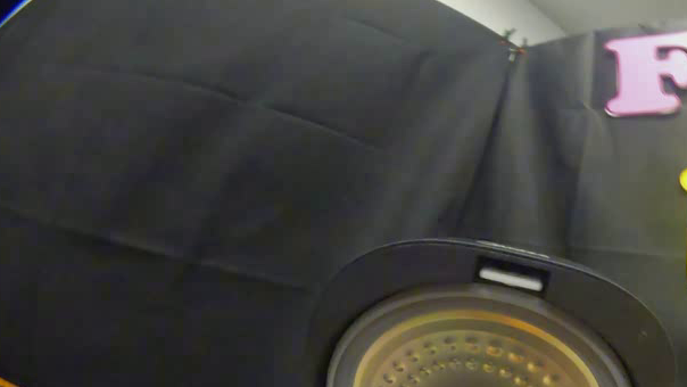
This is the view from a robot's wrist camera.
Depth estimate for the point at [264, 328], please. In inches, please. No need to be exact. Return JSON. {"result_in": 30}
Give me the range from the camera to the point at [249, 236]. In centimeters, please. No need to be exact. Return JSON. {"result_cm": 81}
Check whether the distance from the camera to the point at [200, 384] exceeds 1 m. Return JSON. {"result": false}
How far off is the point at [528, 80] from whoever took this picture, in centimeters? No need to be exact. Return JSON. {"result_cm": 92}
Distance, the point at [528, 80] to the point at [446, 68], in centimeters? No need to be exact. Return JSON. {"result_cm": 24}
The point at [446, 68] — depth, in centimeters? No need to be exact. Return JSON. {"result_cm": 102}
